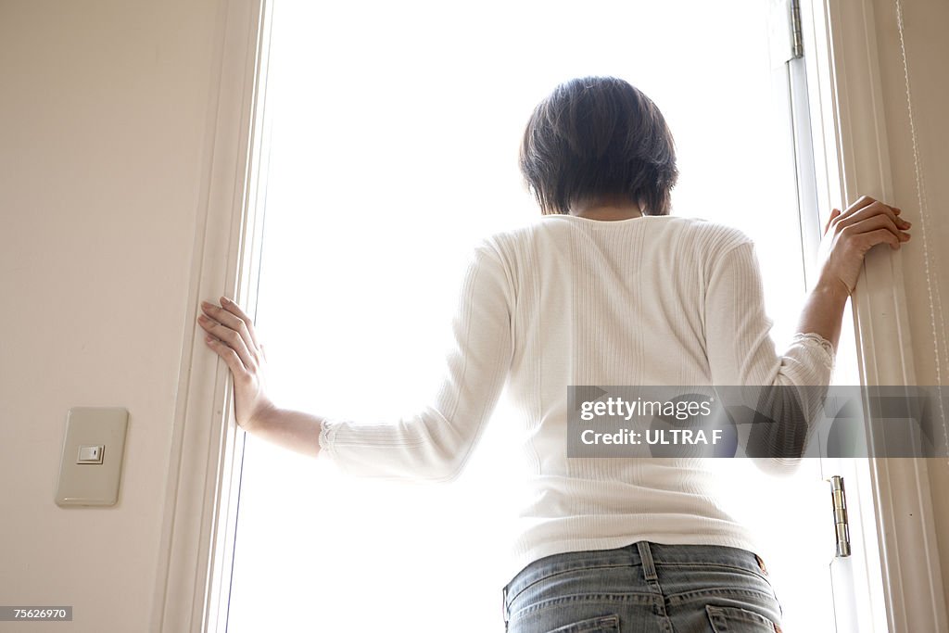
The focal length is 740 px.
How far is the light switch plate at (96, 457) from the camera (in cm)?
110.6
